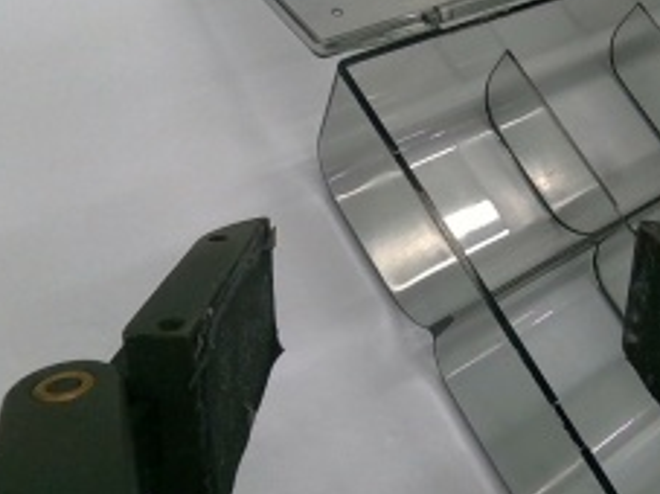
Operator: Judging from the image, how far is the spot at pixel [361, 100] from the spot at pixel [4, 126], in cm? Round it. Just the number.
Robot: 10
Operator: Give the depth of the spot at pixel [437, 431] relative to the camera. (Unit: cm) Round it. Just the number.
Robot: 16
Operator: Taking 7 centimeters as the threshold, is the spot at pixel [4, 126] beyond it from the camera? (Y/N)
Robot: Y
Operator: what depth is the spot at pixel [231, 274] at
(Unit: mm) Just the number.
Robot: 86
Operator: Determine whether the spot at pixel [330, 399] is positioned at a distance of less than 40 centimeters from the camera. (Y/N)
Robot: Y
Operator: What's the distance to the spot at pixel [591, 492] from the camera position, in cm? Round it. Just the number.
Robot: 12
